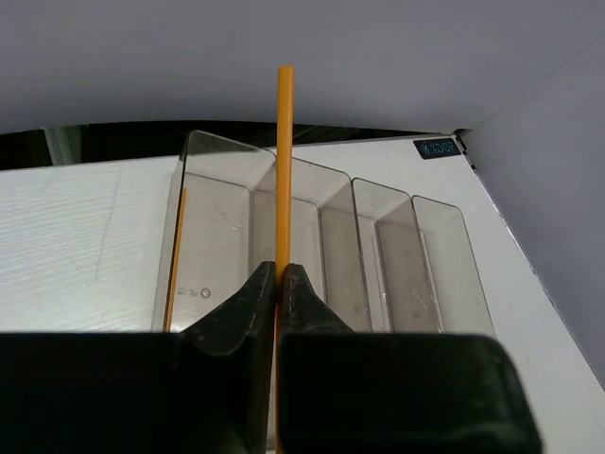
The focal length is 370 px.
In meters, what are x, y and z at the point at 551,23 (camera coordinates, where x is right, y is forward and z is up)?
(0.294, 0.421, 0.238)

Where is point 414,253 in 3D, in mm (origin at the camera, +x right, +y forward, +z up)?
(120, 373, -22)

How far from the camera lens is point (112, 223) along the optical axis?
0.960ft

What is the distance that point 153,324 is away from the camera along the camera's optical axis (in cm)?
27.4

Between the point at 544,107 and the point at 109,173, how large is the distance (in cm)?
60.5

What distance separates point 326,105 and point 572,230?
0.437 metres

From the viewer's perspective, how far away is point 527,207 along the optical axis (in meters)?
0.606

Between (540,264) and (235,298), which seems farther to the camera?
(540,264)

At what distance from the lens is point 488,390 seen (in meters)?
0.031

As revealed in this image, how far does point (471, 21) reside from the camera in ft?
1.198

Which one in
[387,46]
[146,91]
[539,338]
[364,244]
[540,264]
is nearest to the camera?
[146,91]

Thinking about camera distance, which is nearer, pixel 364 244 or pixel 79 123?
pixel 79 123

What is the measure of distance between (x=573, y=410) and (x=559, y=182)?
0.322 meters

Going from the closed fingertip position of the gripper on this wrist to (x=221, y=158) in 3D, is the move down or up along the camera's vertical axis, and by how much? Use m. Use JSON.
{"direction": "up", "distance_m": 0.081}

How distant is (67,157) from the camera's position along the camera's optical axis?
0.308 m

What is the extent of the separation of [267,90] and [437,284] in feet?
0.951

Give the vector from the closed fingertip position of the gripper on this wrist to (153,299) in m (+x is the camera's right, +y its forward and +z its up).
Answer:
(-0.103, 0.134, -0.036)

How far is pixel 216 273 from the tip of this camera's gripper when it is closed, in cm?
17.7

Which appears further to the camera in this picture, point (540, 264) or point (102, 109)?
point (540, 264)

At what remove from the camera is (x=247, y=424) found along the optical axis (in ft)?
0.228

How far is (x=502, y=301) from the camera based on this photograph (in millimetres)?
490

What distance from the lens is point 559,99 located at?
542 mm

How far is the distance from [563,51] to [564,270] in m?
0.324

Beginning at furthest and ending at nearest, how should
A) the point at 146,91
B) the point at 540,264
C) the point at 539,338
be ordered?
the point at 540,264 > the point at 539,338 > the point at 146,91

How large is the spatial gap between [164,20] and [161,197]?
13.7 cm

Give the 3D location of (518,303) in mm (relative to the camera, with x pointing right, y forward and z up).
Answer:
(307, 505, -100)

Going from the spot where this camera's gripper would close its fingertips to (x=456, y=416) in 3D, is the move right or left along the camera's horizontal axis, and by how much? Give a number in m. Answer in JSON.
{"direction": "right", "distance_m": 0.019}
